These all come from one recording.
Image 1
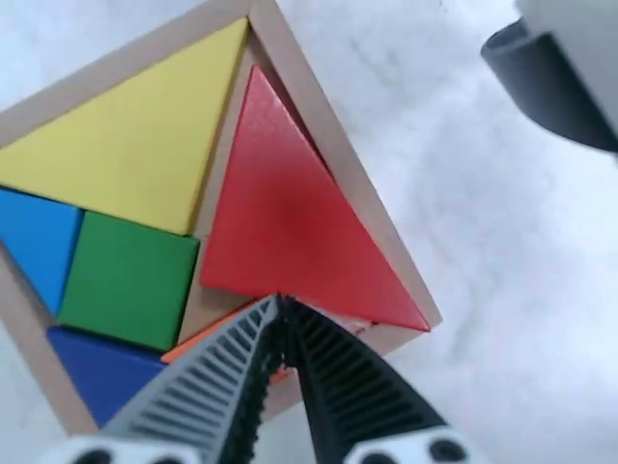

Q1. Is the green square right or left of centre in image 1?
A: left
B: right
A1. A

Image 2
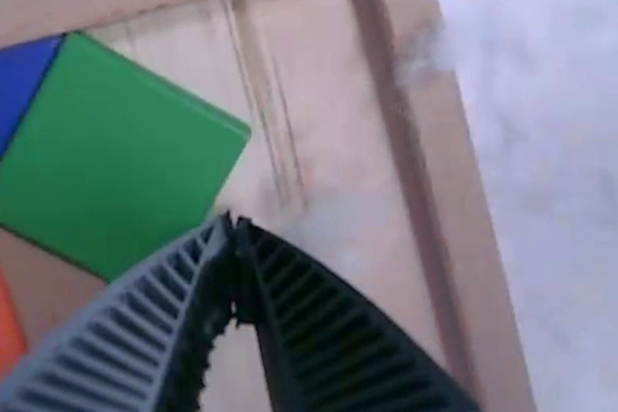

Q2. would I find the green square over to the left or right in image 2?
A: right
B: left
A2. B

